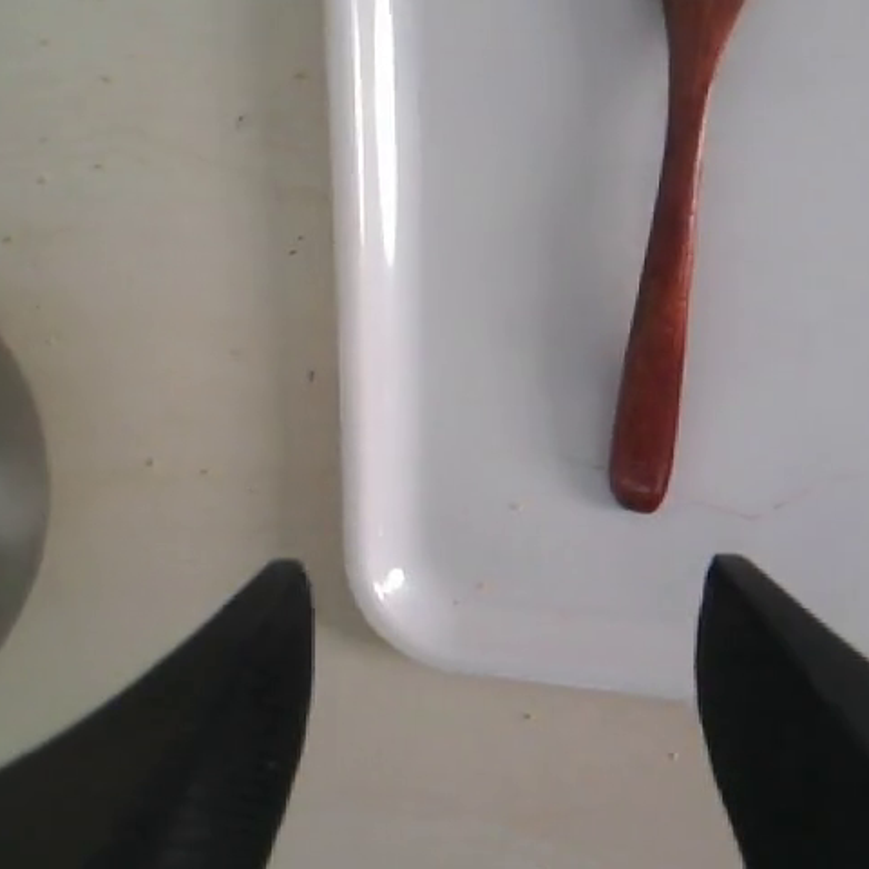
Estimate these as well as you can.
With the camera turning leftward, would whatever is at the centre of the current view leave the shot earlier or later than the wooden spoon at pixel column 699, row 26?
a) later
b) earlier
a
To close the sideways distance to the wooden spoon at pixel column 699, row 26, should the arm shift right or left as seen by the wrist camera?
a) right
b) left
a
